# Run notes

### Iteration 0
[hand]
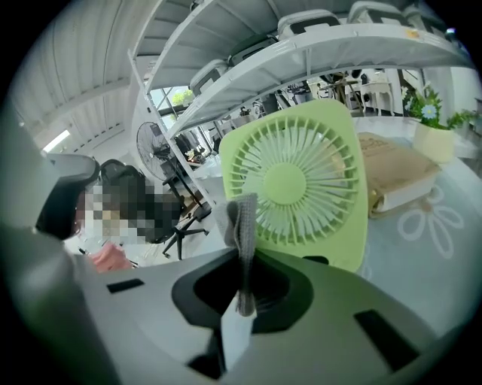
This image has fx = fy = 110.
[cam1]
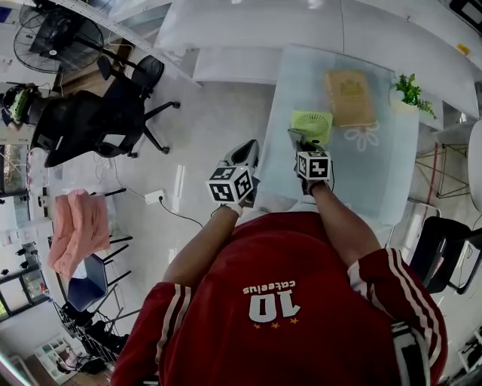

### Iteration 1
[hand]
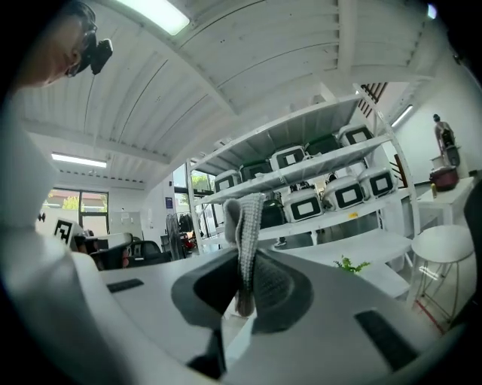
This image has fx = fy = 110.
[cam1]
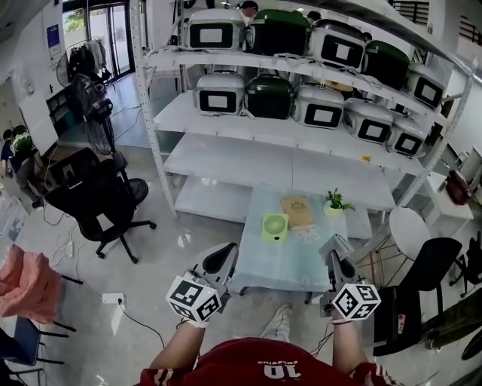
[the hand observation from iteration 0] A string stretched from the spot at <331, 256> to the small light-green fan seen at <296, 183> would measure 7.3 cm.
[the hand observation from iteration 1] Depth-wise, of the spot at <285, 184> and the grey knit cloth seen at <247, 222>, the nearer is the grey knit cloth seen at <247, 222>.
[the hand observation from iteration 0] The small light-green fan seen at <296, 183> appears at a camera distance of 8.6 cm.
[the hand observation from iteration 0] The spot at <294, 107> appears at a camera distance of 7.9 cm.
